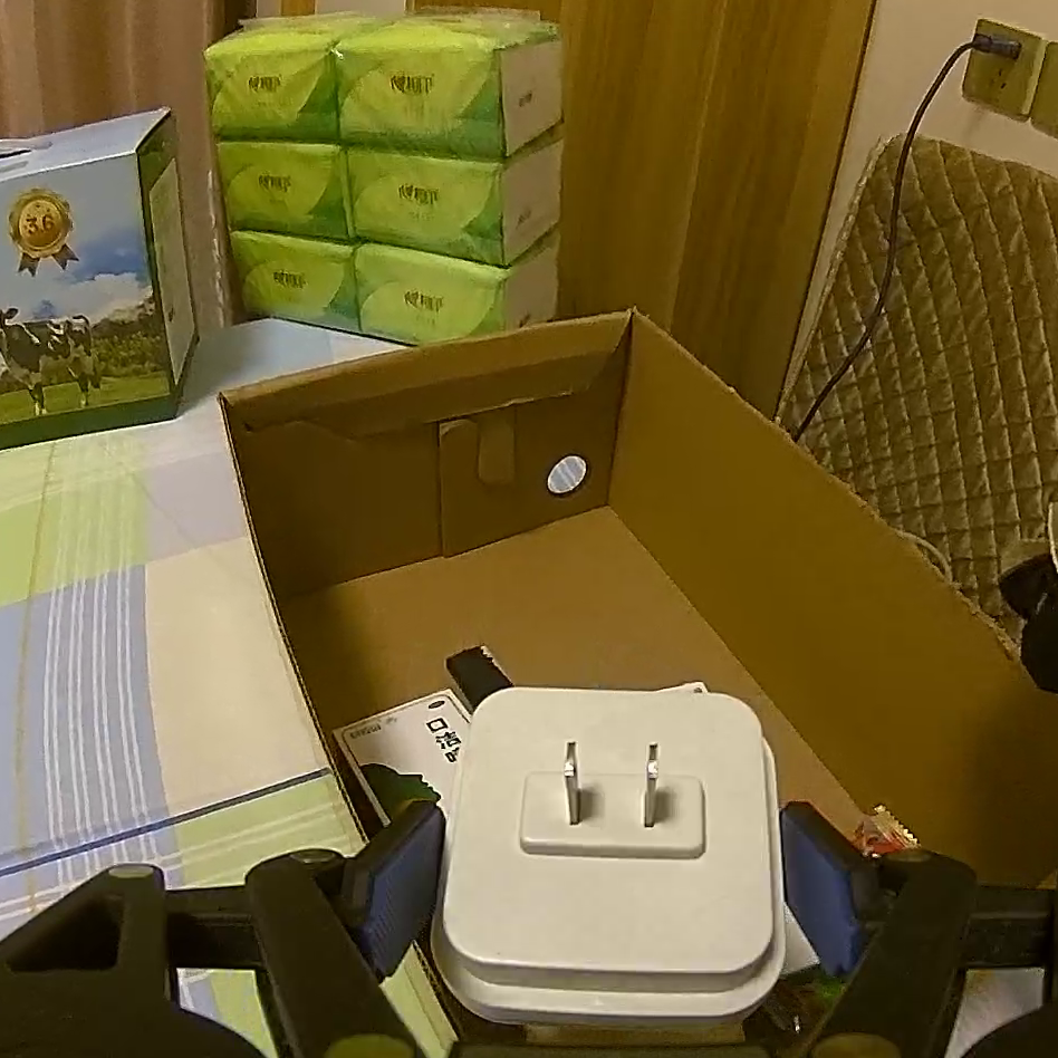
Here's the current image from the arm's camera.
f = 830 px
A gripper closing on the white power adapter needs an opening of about 5.3cm.
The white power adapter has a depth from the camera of 12.3cm.
